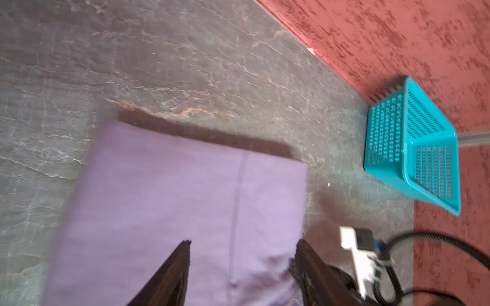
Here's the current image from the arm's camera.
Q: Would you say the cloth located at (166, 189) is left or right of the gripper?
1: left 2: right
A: 1: left
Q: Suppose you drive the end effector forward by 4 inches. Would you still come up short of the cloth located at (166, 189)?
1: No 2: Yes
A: 2: Yes
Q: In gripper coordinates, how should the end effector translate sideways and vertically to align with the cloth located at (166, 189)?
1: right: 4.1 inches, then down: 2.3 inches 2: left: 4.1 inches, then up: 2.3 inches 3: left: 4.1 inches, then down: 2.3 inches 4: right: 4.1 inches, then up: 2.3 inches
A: 3: left: 4.1 inches, then down: 2.3 inches
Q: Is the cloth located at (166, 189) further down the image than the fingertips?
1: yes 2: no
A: 2: no
